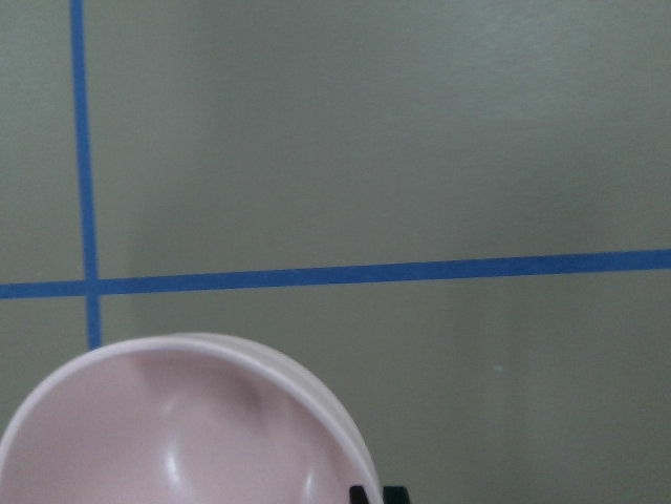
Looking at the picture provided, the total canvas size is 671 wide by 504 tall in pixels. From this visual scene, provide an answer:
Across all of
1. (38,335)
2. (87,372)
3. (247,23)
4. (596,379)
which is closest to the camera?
(87,372)

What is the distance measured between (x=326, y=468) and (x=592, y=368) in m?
0.149

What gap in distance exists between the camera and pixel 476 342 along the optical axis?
0.265 m

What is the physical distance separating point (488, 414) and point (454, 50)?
0.667 ft

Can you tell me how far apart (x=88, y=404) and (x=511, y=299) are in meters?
0.209

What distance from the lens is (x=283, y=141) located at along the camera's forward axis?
0.294 m

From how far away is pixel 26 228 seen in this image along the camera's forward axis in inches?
13.02

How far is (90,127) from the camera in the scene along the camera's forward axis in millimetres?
324

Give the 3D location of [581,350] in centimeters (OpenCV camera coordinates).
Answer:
(12.9, 5.2, 25.4)

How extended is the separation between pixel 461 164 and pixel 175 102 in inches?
7.26

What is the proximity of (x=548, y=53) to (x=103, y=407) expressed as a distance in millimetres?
280

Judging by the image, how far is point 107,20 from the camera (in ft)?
1.066

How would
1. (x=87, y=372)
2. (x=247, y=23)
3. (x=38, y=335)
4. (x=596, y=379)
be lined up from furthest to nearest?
(x=38, y=335) > (x=247, y=23) > (x=596, y=379) > (x=87, y=372)

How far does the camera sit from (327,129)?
0.947 ft

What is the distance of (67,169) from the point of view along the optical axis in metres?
0.326

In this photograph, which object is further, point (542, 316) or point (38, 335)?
point (38, 335)

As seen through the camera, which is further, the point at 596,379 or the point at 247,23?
the point at 247,23

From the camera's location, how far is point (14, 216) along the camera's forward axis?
33.3 cm

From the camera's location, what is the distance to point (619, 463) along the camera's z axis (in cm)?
24.8

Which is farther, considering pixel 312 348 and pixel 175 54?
pixel 175 54

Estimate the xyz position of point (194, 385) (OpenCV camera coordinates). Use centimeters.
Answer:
(-6.1, 5.8, 20.8)

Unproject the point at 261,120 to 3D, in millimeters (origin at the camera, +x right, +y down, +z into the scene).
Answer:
(-46, -80, 298)

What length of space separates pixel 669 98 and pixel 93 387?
0.306 metres
